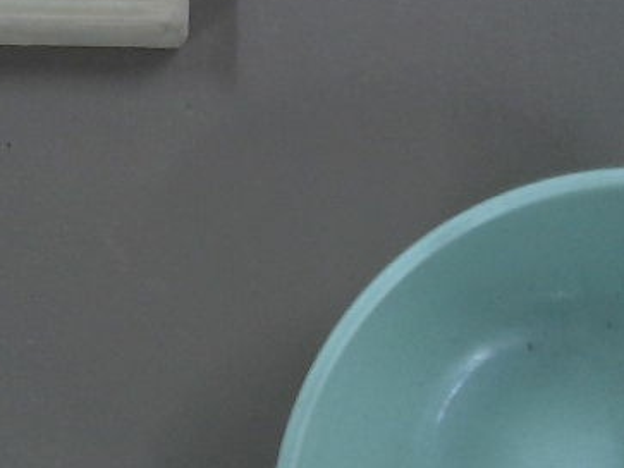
Operator: Tell me the distance between the camera and the spot at (506, 67). In metres, please.
Robot: 0.20
Operator: Between the spot at (243, 9) and the spot at (506, 67), what's the distance (metres)?
Robot: 0.07
Operator: So how far away from us is the spot at (114, 121) in this picture (metres)?
Robot: 0.20
Operator: Check whether the distance from the camera to the spot at (325, 57) is below 0.41 meters. Reply YES or NO.
Robot: YES
Operator: Find the distance between the spot at (243, 9) and the camera. In metres, please.
Robot: 0.20
Operator: What's the length of the vector from the spot at (325, 57) to the spot at (50, 26) (metres)?
Robot: 0.07
Operator: Does the spot at (50, 26) fall at a range of less than 0.36 meters from the camera? Reply YES or NO.
Robot: YES
Operator: distance from the spot at (16, 350) to the spot at (102, 18) (metres)?
Robot: 0.08
